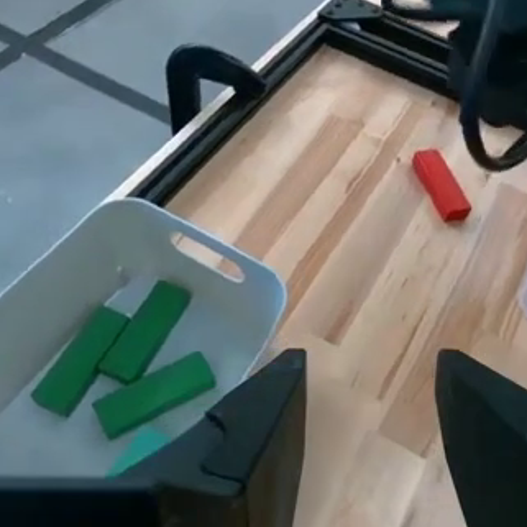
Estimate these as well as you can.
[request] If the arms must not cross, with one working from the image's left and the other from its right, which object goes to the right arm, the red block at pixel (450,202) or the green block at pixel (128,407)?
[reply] The red block
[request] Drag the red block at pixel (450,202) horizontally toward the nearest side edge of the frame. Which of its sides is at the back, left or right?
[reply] Left
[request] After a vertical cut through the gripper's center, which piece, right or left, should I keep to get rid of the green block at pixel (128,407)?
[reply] Right
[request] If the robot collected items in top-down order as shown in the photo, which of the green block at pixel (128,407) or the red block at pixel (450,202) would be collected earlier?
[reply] The red block
